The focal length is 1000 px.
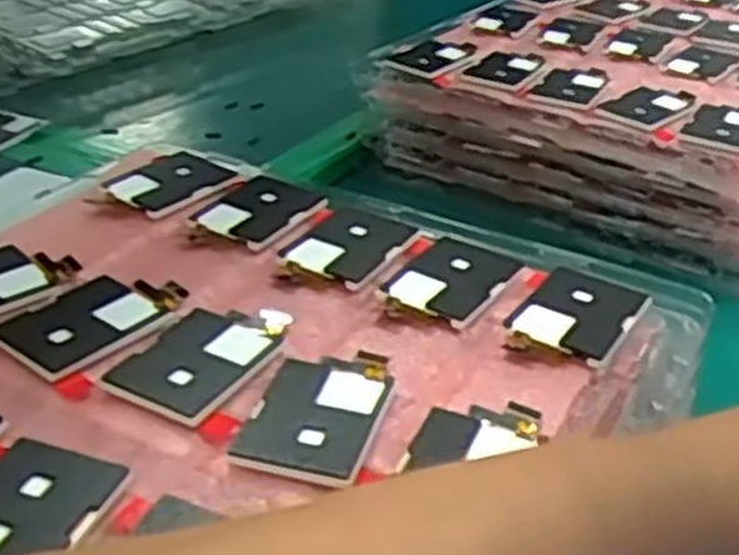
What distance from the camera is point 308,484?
265 mm

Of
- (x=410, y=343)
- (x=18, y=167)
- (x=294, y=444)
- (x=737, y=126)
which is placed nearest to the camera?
(x=294, y=444)

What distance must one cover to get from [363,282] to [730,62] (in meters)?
0.35

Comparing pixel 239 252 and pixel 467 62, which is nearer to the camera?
pixel 239 252

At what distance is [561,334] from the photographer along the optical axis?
0.33 m

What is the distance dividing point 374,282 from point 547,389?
0.261ft

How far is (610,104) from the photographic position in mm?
530

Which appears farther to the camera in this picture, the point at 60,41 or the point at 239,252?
the point at 60,41

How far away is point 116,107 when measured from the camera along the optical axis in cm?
66.3

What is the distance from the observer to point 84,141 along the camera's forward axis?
0.61 metres

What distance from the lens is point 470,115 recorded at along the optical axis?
0.56 metres

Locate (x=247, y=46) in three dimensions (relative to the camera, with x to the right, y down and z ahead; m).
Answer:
(-0.098, -0.184, 0.789)

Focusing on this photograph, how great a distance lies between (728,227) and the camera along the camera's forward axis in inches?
20.47

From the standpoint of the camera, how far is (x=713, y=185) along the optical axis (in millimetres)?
491

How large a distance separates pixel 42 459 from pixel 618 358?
17.9cm

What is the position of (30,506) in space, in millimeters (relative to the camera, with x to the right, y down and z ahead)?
(-85, 57, 252)

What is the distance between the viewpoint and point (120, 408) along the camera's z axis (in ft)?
0.95

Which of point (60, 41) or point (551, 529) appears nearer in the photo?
point (551, 529)

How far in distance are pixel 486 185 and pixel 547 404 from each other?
0.986 ft

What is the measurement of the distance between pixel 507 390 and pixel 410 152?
0.31 metres

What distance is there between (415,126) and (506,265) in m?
0.26

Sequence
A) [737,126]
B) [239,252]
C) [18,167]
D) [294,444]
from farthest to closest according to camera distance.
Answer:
[18,167], [737,126], [239,252], [294,444]

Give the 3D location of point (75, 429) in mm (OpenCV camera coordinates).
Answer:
(-84, 43, 288)
